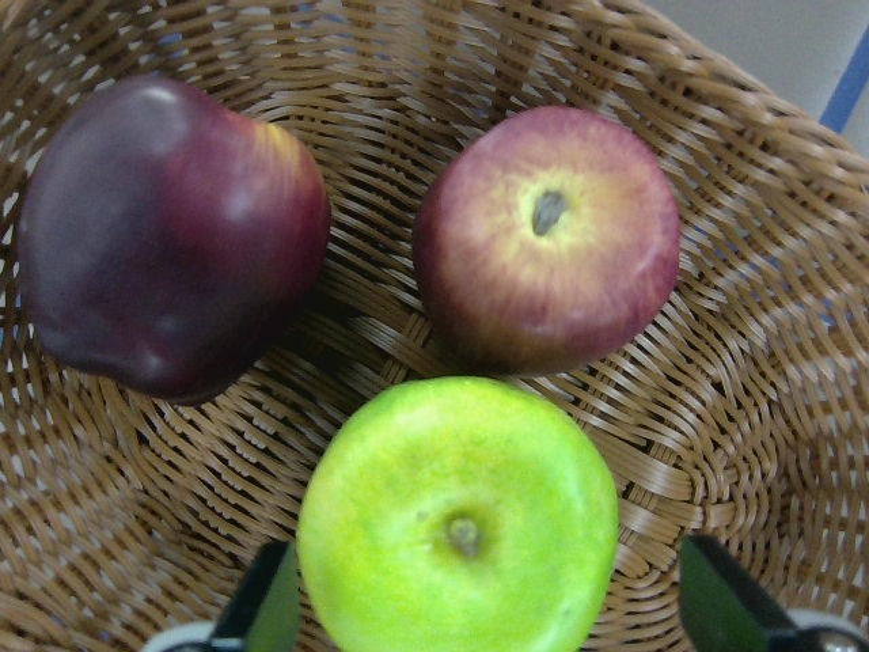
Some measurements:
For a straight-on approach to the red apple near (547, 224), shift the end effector 0.6 inches right and 3.2 inches up.
